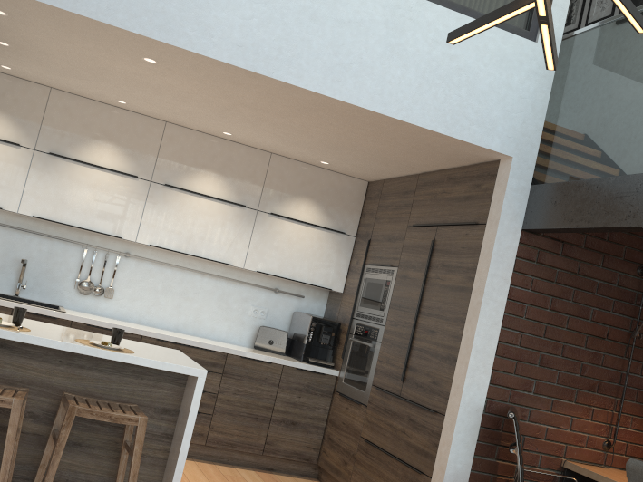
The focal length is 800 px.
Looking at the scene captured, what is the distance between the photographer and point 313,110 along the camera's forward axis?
4.68 m

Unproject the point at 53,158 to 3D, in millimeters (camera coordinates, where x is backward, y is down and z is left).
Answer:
(-5790, -602, 1942)

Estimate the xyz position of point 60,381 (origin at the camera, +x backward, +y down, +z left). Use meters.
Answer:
(-4.04, 0.71, 1.32)

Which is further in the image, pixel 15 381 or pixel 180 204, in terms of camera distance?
pixel 180 204

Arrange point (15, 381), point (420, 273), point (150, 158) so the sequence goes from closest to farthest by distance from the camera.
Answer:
point (15, 381), point (420, 273), point (150, 158)

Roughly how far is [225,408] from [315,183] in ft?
6.24

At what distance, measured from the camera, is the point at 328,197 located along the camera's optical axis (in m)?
6.53

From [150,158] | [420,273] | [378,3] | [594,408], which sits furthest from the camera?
[150,158]

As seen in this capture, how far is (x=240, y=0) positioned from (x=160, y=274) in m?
2.84

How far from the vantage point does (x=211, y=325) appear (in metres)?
6.52

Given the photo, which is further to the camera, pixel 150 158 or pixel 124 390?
pixel 150 158

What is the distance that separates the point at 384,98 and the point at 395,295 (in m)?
1.73

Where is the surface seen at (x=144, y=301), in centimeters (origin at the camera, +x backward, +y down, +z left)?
(-633, 48, 140)

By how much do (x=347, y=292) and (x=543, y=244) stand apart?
208cm

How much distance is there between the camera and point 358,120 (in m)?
4.69

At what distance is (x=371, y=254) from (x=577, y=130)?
7.00 ft

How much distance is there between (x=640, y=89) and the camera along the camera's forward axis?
4120 mm

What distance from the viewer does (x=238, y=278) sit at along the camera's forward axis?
6.60 m

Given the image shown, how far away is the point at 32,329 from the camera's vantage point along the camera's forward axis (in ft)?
13.3

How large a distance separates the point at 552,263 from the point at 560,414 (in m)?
0.90

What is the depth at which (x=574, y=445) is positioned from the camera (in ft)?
15.9

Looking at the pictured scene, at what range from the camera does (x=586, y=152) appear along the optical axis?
4.41 meters

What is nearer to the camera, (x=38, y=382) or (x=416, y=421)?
(x=38, y=382)
